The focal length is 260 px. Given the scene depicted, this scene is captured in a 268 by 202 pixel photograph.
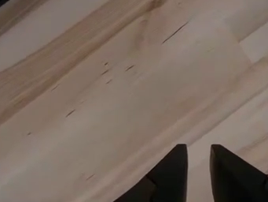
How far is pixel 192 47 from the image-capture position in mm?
212

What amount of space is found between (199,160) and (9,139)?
162mm

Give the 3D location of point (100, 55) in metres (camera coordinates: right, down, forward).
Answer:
(-0.026, -0.036, 0.215)

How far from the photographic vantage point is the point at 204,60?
0.212 meters

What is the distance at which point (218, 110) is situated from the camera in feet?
0.711

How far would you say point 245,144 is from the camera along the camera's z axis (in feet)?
0.720

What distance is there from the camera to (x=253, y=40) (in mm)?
209

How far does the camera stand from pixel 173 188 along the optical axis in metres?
0.065

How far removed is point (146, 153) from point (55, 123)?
80mm

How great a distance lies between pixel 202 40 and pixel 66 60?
0.112m

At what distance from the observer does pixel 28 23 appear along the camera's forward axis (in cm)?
21.5

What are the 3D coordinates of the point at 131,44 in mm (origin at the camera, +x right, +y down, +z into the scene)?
(-1, -46, 213)

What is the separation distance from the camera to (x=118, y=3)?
0.690 feet

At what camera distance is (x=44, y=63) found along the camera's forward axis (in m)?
0.218

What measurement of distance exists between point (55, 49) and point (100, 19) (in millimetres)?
43

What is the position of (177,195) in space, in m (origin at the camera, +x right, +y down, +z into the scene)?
(0.011, 0.024, 0.063)

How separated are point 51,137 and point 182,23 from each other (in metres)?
0.143

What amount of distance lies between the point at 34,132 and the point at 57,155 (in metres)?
0.027
